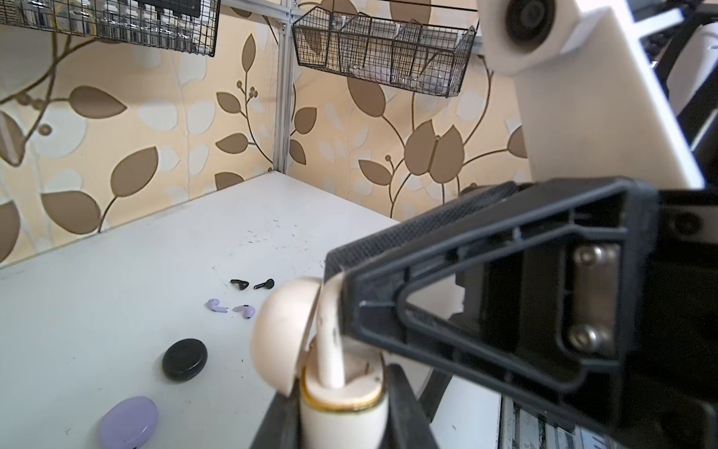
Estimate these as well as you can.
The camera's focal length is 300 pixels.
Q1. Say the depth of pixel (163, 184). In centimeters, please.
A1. 64.6 cm

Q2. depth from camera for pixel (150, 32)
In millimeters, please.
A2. 386 mm

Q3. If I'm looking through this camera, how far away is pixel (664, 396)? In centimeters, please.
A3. 8.1 cm

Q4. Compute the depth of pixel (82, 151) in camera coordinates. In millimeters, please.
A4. 493 mm

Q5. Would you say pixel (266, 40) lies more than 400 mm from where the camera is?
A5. yes

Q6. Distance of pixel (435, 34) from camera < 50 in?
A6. yes

